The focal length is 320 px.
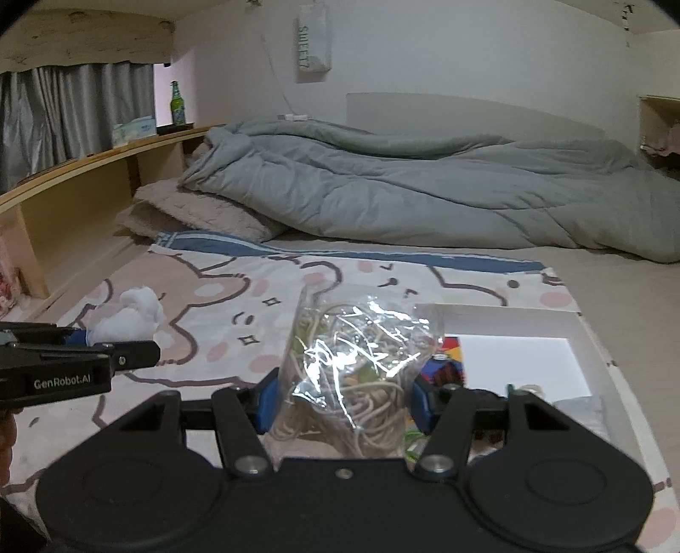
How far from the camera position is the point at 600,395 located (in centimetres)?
29.4

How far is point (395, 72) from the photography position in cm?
101.2

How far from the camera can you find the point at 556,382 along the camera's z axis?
34.7 cm

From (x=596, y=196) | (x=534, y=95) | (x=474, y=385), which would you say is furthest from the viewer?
(x=534, y=95)

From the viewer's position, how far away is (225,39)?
987mm

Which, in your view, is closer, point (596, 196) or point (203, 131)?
point (596, 196)

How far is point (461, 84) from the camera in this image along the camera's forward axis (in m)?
0.992

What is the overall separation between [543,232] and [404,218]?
0.386m

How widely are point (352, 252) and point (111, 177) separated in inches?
38.65

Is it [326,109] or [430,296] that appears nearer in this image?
[430,296]

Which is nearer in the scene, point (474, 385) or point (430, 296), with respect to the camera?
point (474, 385)

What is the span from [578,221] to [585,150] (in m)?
0.441

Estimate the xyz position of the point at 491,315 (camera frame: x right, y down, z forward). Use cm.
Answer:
(21.3, 3.0, 43.3)

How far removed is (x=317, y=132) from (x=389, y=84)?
41.0 centimetres

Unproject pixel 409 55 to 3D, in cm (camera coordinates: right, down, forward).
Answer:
(24.4, -94.2, 96.2)

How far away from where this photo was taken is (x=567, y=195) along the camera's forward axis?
2.307 ft

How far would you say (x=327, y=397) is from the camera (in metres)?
0.120

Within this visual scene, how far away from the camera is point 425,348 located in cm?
13.6

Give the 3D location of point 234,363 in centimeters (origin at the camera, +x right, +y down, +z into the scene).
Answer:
(-16.0, 9.7, 42.3)

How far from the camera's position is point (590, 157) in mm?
825

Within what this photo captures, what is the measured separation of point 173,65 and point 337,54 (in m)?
0.834

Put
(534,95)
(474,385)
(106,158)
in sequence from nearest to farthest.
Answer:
(474,385) → (106,158) → (534,95)

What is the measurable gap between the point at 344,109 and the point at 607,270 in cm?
110.6
